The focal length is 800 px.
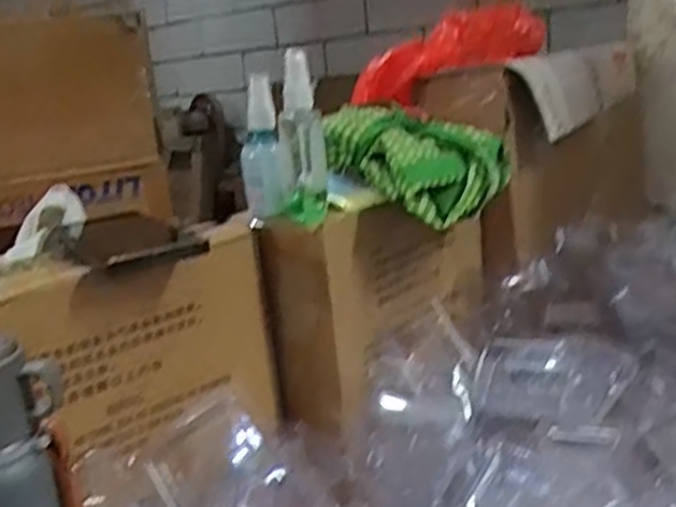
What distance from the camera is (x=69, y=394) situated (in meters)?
0.559

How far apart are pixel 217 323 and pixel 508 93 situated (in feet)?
1.309

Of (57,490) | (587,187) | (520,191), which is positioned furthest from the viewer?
(587,187)

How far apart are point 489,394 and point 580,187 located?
367mm

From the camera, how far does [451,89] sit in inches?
33.94

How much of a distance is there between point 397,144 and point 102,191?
31.4 cm

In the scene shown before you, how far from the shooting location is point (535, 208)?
0.875 m

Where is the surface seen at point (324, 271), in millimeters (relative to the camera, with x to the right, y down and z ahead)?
(-11, 14, 643)

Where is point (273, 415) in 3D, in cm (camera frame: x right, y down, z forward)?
(-5.6, 14.1, 69.2)

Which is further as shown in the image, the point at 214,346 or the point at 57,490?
the point at 214,346

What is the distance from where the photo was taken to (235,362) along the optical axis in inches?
26.19

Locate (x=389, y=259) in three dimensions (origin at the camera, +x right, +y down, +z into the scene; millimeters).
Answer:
(47, 5, 730)

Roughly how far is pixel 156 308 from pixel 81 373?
7.2 cm

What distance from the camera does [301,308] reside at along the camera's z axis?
26.34 inches

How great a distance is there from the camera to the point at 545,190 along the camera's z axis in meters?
0.888

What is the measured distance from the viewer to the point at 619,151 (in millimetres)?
995

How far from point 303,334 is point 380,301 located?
8.5cm

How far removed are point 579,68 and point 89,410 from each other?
62.8 cm

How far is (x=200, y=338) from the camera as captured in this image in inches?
25.06

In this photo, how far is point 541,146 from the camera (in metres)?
0.874

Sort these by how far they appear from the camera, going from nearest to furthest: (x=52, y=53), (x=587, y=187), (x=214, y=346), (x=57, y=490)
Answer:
1. (x=57, y=490)
2. (x=214, y=346)
3. (x=52, y=53)
4. (x=587, y=187)

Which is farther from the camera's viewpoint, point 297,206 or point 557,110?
point 557,110
